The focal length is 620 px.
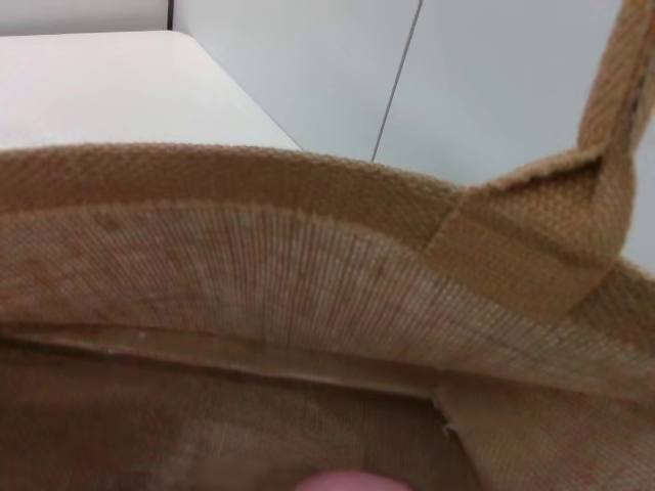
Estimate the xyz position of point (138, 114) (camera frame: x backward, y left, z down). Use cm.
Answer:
(-54.0, 16.9, -11.5)

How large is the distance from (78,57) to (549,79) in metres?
0.445

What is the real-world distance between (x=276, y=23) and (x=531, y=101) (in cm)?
27.3

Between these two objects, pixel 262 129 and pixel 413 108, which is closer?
pixel 413 108

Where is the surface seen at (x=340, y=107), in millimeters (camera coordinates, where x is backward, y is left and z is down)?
(-504, -5, -113)

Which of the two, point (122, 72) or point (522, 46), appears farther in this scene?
point (122, 72)

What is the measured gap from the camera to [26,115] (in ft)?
1.629

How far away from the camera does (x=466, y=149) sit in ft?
1.340

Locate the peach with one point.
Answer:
(343, 481)

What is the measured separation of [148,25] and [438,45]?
43.8 centimetres

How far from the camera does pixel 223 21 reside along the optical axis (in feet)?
2.044

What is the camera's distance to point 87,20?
0.666 metres

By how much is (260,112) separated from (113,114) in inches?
5.40

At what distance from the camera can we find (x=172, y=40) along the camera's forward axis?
2.209 feet

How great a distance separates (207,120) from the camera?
0.562 m

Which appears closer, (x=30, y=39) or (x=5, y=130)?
(x=5, y=130)

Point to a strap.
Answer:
(614, 92)

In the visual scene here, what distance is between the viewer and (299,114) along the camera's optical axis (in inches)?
21.81

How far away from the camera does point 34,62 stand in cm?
56.5
